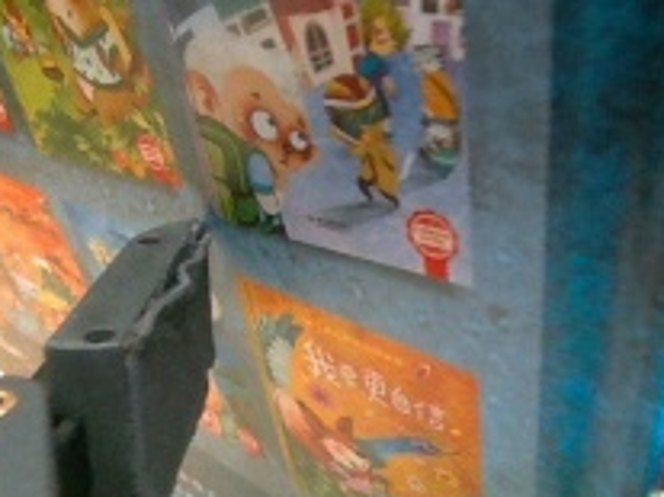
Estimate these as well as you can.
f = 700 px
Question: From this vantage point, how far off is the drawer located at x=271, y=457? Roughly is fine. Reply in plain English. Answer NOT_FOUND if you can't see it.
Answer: NOT_FOUND

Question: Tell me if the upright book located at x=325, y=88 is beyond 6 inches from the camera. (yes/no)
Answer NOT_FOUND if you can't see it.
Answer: No.

